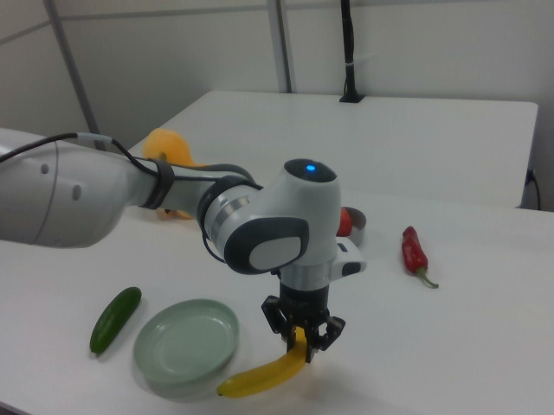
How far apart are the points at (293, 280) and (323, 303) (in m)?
0.074
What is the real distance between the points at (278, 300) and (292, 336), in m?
0.080
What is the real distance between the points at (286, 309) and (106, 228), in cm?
33.3
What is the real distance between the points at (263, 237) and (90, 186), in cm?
21.2
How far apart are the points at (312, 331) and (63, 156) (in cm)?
48.2
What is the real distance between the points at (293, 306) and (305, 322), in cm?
5.0
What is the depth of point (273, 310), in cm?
83.6
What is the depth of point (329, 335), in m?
0.801
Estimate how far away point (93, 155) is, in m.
0.536
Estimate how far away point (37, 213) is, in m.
0.486
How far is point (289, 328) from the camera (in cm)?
82.7
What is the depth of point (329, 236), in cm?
69.5
